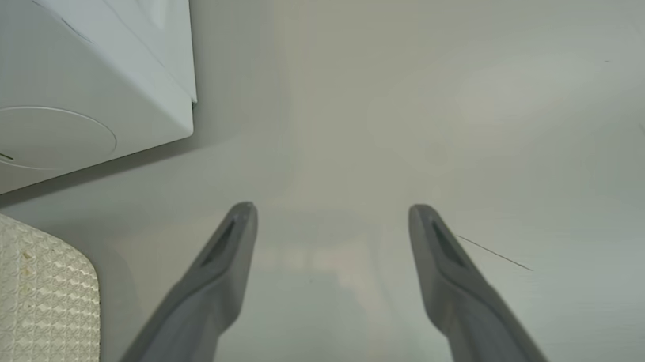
Need depth of the spot at [55, 224] from the camera. (Unit: mm)
Answer:
406mm
Can you tell me which is farther away, the spot at [123, 164] or the basket at [40, 337]?
Answer:
The spot at [123, 164]
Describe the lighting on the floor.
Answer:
Soft, with pale reflections
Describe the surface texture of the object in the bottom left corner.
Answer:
It has a bumpy, woven-looking texture in a cream colour.
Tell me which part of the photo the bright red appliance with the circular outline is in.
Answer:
The appliance-like object with the circular outline is white, not red, and it's at the upper left.
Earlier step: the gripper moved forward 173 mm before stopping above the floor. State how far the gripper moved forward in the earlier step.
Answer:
It moved forward 173 mm.
